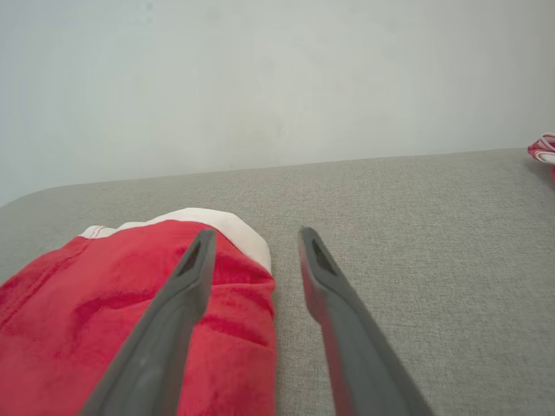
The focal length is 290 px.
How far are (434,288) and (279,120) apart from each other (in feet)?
1.437

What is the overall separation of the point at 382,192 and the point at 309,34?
31.9 cm

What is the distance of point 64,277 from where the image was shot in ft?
0.565

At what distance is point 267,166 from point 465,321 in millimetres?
486

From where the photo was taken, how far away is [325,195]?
0.313m

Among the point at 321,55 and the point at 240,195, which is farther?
the point at 321,55

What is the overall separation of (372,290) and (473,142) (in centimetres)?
44.9

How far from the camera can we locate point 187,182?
42.8 centimetres

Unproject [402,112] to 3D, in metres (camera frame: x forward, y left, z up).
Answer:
(0.505, -0.214, 0.164)

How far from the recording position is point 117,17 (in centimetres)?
51.0

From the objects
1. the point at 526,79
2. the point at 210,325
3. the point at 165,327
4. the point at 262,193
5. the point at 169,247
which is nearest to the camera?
the point at 165,327

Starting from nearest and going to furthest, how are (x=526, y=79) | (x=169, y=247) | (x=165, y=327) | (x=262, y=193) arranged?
(x=165, y=327) → (x=169, y=247) → (x=262, y=193) → (x=526, y=79)

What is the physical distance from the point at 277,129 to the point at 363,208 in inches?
13.15

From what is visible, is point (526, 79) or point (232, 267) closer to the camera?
point (232, 267)

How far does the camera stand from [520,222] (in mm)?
230

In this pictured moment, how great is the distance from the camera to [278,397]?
0.150 meters

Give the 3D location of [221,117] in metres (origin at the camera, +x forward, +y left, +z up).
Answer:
(0.570, 0.111, 0.179)

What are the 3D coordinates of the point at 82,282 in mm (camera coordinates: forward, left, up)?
(161, 117, -45)

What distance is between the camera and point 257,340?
0.153 m

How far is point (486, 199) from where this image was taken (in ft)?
0.860

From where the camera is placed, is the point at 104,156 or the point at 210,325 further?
the point at 104,156

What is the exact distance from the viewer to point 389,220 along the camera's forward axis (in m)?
0.256

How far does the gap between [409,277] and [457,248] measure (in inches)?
1.94
